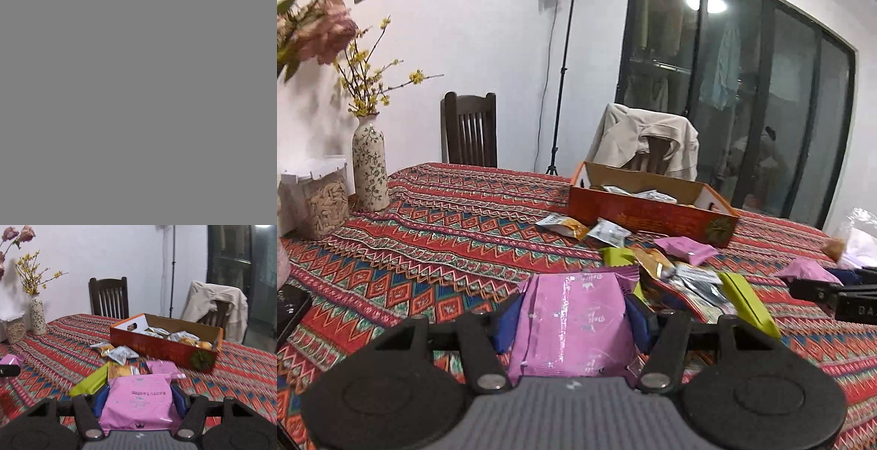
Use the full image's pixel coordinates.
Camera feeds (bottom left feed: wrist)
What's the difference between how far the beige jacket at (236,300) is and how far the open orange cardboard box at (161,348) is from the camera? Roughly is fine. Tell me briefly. Roughly 597 mm.
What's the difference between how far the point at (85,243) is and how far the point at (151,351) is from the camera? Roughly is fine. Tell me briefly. Roughly 436 mm.
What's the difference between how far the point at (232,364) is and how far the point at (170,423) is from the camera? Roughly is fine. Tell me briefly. Roughly 329 mm.
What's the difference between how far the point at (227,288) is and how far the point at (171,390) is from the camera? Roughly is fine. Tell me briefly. Roughly 938 mm.
